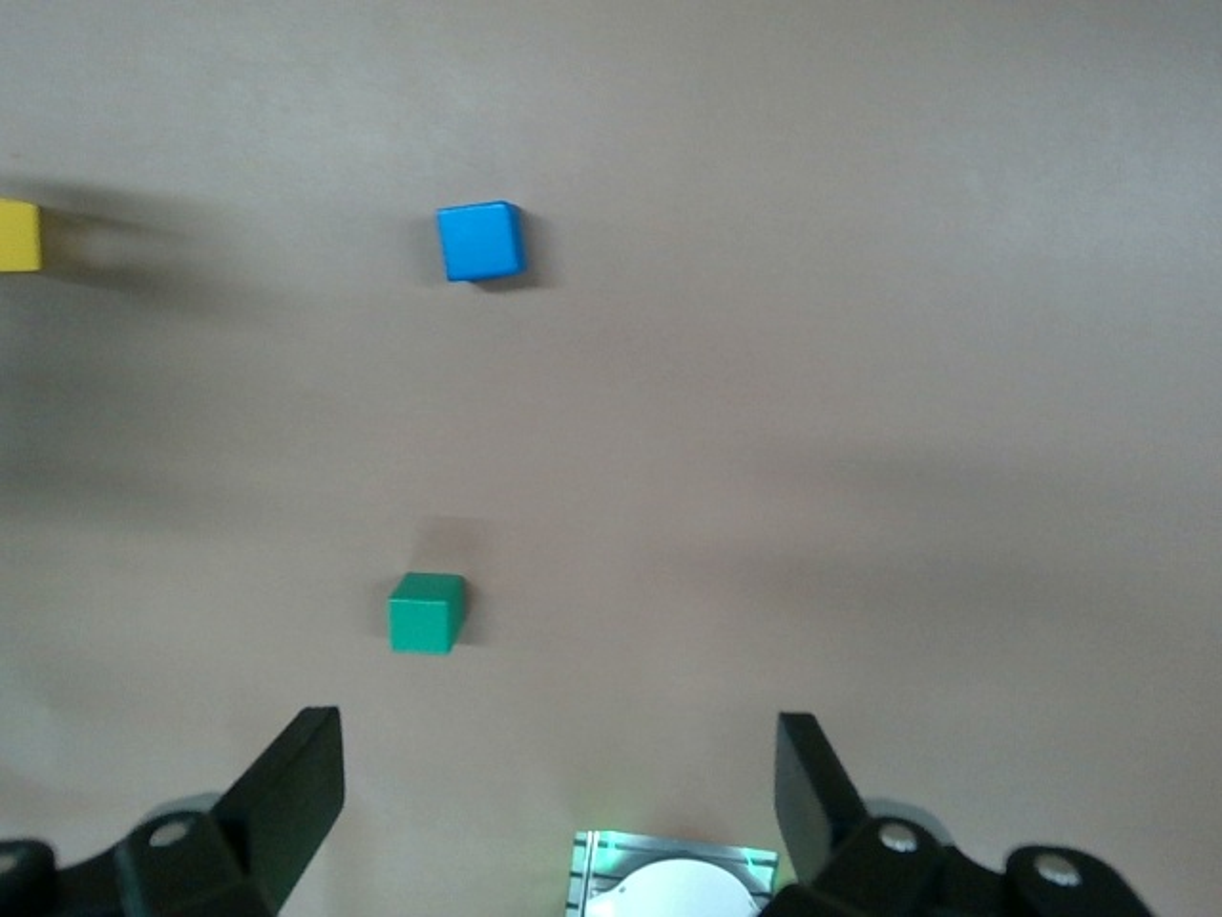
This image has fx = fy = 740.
1. Sweeping your eyes across this photo in one direction, from which side, right or left, should you start so that the blue block located at (482,234) is seen before the yellow cube located at (23,256)?
(1) left
(2) right
2
2. Sorting the green cube located at (426,606) and the yellow cube located at (23,256) by pixel row counted from the top, largest first, which ends up first in the list: the yellow cube located at (23,256) or the green cube located at (426,606)?
(1) the green cube
(2) the yellow cube
1
3. If the blue block located at (482,234)'s image x-coordinate (increasing rightward) were mistakenly reported using the yellow cube located at (23,256)'s, would the value be too large or too small?
(1) too large
(2) too small
2
